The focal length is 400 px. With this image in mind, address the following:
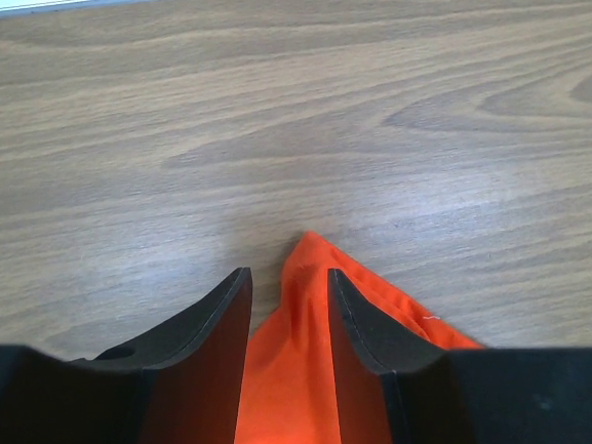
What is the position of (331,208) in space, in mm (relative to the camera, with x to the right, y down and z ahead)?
(16, -6, 180)

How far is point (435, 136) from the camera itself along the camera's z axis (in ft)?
0.59

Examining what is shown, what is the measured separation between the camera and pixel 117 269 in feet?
0.58

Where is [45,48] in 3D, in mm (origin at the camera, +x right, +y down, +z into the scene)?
(-106, -74, 173)

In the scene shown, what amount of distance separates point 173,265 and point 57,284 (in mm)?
50

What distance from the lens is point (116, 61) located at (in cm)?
17.4

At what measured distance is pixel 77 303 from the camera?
0.575 feet

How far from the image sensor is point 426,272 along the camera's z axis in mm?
182

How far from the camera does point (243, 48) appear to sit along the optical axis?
0.579 ft

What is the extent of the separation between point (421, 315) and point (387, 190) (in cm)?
5.9

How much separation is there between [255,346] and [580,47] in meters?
0.20

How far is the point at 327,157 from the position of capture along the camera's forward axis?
17.9cm

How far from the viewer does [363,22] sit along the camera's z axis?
0.586 ft

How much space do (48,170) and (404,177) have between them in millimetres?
156

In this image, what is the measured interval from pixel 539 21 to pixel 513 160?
2.58 inches

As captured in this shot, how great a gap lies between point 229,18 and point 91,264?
12.2 cm

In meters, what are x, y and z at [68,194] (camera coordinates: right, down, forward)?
(-0.098, -0.012, 0.174)

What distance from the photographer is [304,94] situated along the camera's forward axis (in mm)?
178
